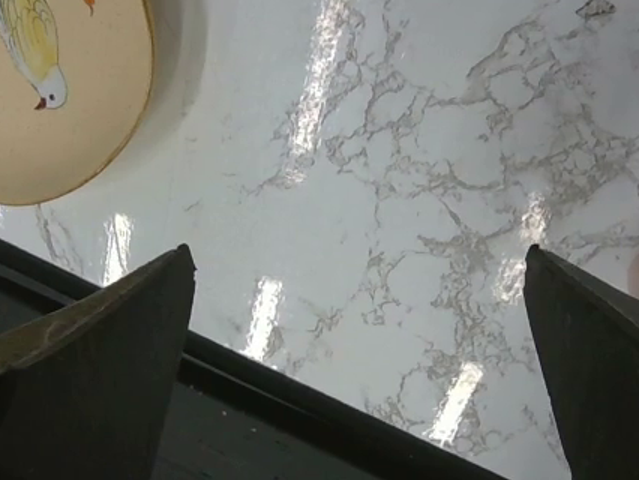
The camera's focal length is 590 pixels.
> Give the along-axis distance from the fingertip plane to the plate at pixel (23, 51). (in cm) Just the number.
15.8
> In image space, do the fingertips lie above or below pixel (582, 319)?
above
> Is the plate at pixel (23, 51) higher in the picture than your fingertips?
yes
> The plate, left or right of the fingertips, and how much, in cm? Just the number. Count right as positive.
-16.7
